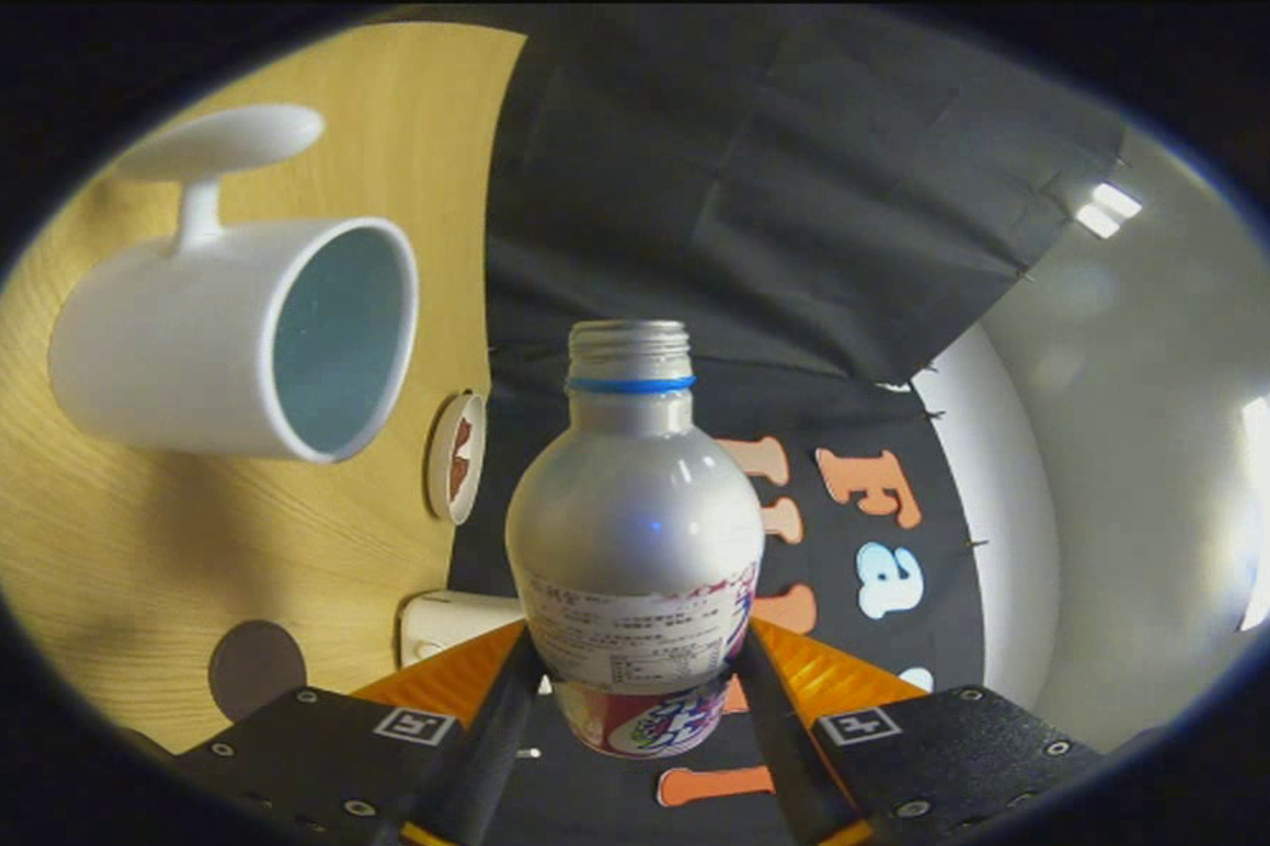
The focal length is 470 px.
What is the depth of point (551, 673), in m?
0.121
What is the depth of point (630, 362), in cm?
9.5
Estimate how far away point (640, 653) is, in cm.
10.1
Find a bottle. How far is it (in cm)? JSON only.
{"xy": [632, 511], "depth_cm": 9.3}
